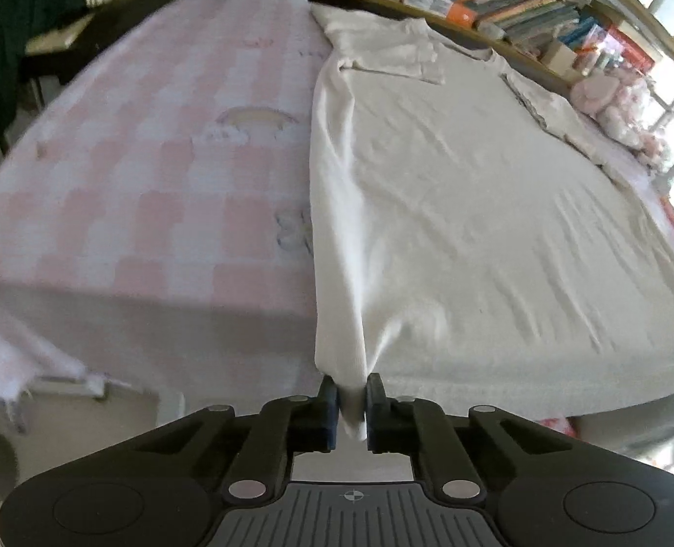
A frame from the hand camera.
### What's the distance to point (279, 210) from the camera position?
20.9 centimeters, roughly.

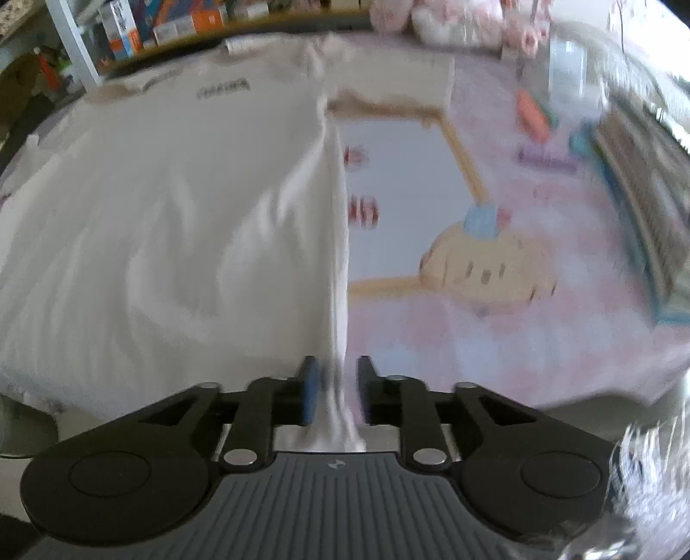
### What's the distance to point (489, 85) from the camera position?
36.7 centimeters, roughly.

